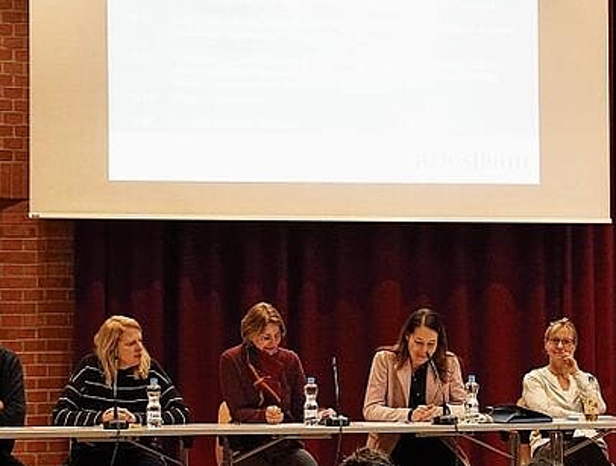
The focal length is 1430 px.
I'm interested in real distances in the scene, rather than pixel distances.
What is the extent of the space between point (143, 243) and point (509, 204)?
1.90 meters

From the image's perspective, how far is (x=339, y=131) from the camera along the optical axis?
7248 millimetres

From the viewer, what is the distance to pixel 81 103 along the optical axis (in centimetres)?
703

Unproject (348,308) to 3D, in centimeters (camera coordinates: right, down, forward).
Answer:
(21, 40, 762)

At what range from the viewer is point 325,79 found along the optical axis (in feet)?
23.8

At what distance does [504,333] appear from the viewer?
25.4 ft

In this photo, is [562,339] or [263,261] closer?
[562,339]

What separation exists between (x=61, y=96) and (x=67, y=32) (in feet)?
1.01

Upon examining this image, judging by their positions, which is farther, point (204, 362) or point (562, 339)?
point (204, 362)

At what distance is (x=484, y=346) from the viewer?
7.74 metres

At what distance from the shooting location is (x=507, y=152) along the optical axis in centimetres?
741

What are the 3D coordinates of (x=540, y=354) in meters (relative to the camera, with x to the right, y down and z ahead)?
(1.28, 0.67, 7.80)

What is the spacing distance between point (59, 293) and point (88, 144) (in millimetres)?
855

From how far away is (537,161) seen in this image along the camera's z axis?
7.43 m

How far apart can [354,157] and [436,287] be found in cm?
94

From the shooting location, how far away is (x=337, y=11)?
7283mm

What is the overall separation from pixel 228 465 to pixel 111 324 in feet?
2.46

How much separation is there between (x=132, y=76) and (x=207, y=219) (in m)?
0.78

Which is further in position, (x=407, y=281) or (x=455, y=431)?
(x=407, y=281)

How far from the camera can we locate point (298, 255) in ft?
25.0

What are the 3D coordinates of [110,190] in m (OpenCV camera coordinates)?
(-0.96, -0.20, 7.06)
